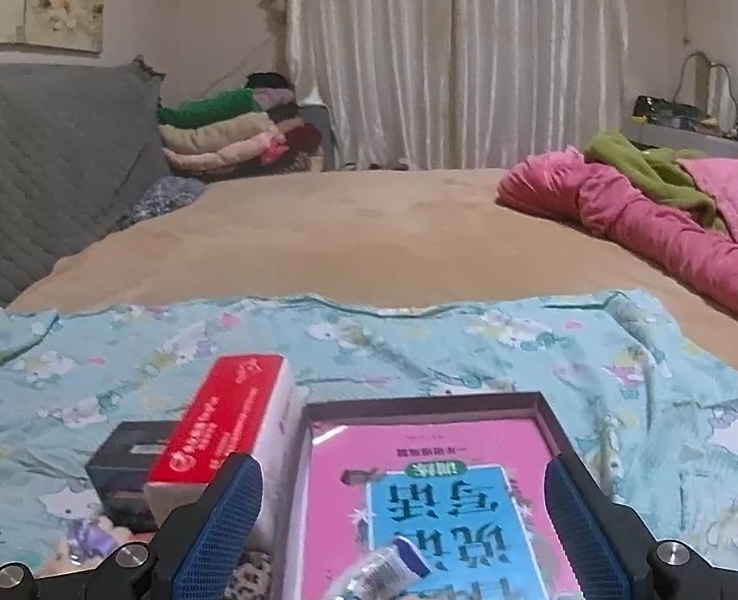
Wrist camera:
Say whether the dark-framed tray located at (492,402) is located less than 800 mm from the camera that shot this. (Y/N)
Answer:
Y
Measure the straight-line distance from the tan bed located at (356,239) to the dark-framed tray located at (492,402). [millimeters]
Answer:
624
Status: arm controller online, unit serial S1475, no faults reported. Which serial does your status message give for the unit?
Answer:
Serial S1475
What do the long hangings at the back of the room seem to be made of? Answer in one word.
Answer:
Fabric
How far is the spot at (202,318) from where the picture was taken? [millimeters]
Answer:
660
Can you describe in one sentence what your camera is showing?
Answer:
A bedroom with a wide tan-covered bed, where a light blue patterned cloth holds a red and white box, a dark box and a shallow dark-edged box with a pink and blue book in it, with folded bedding and pale curtains further back.
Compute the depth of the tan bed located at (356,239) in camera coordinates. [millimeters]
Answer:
979
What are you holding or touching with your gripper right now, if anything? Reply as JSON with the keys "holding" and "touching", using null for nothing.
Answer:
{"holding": null, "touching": null}
